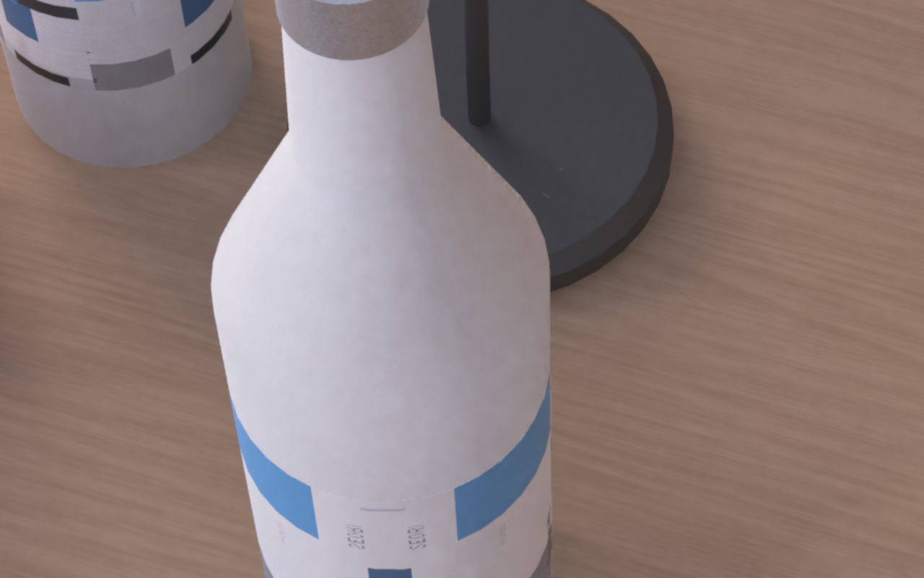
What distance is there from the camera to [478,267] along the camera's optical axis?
23.55 inches

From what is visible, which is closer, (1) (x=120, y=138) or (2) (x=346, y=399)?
(2) (x=346, y=399)

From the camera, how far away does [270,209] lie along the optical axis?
0.594m

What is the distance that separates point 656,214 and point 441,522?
233 mm

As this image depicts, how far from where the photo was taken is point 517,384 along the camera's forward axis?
2.044 ft

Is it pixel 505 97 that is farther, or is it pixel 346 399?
pixel 505 97

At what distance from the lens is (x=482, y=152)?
852 mm

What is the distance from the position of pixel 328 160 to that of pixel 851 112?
1.137 ft

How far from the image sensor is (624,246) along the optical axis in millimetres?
845

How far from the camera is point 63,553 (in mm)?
802

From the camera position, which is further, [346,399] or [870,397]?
[870,397]

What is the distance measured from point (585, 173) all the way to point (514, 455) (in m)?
0.214

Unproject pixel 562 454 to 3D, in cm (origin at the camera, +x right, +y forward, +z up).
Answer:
(2.9, 81.5, -4.8)

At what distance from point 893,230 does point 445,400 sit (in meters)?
0.284

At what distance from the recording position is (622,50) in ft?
2.860

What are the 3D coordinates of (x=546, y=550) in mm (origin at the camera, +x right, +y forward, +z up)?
(21, 715, -67)

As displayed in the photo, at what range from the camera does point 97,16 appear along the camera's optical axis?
812 mm

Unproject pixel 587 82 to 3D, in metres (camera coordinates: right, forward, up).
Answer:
(0.039, 0.865, 0.064)

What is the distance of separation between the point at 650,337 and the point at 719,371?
2.3cm

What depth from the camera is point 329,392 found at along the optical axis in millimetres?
605

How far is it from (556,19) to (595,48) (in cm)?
1.7
